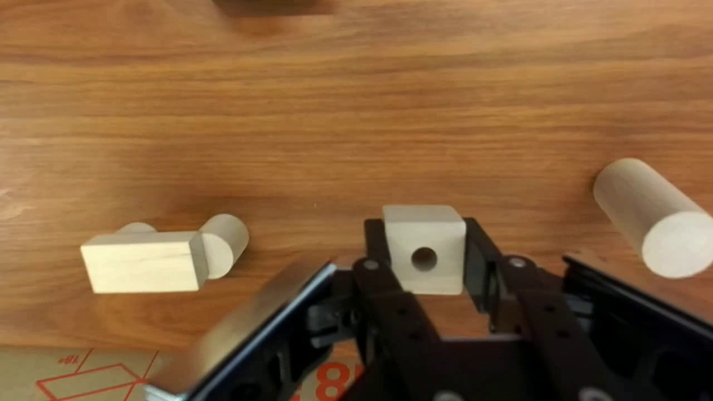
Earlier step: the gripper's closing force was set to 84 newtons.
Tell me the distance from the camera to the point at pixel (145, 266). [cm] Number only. 21.3
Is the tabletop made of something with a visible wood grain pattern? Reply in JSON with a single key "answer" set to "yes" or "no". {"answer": "yes"}
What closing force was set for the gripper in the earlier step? The closing force was set to 84 newtons.
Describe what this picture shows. A black gripper holds a pale wooden block with a round hole in it above a wood-grain surface, with other pale wooden pieces lying to the left and right.
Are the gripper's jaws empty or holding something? Holding something
